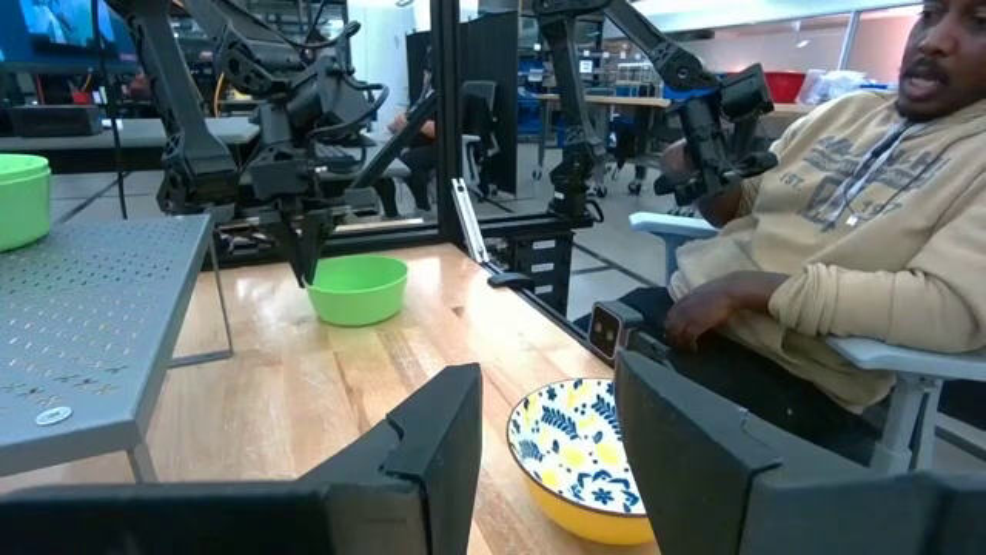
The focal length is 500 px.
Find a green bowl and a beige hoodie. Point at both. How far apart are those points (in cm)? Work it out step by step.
Green bowl: at (358, 275), depth ≈ 60.5 cm
Beige hoodie: at (860, 221), depth ≈ 55.8 cm
Difference across the image ≈ 58.2 cm
Depth difference = 60.5 − 55.8 = 4.7 cm
Distance = √(difference across the image² + depth difference²) = √(58.2² + 4.7²) = 58.4 cm
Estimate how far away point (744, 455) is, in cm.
6.2
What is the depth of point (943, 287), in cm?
46.5
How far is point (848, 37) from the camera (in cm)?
334.2
